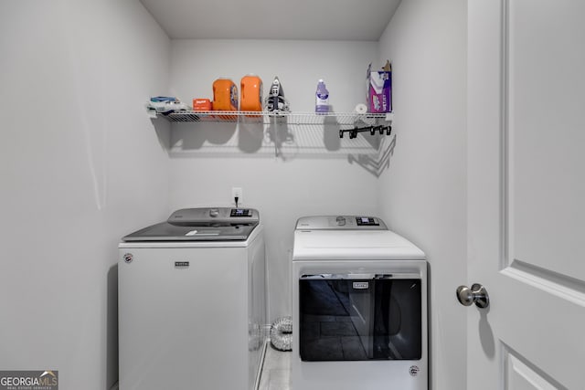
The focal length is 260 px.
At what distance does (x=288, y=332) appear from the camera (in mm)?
2125

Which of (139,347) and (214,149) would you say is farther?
(214,149)

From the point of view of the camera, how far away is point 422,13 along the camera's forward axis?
140 centimetres

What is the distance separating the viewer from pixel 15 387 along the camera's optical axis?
1.07 meters

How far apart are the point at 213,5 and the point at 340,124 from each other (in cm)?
126

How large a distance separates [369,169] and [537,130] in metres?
1.64

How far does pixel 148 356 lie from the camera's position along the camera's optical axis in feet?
4.62

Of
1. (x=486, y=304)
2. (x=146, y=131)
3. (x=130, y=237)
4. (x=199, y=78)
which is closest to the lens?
(x=486, y=304)

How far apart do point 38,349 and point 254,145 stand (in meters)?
1.73

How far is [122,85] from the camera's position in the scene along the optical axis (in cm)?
159

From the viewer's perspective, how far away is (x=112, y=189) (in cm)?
151

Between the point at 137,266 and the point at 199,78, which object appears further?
the point at 199,78

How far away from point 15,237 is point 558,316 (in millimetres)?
1739

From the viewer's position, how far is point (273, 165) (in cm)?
221

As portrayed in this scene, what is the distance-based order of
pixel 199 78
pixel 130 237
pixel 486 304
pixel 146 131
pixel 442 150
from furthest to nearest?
pixel 199 78 → pixel 146 131 → pixel 130 237 → pixel 442 150 → pixel 486 304

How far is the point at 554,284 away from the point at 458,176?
62 centimetres

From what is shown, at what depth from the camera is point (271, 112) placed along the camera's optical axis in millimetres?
1956

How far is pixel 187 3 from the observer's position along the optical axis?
177 cm

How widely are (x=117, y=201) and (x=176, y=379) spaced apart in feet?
3.50

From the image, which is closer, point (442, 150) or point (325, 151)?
point (442, 150)

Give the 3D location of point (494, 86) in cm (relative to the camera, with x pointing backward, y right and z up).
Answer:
(-70, 55, 29)

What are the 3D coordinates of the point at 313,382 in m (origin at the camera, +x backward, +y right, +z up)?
(-1.36, 0.11, -0.99)

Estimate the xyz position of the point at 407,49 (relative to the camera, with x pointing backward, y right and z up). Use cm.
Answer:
(-161, 71, 90)
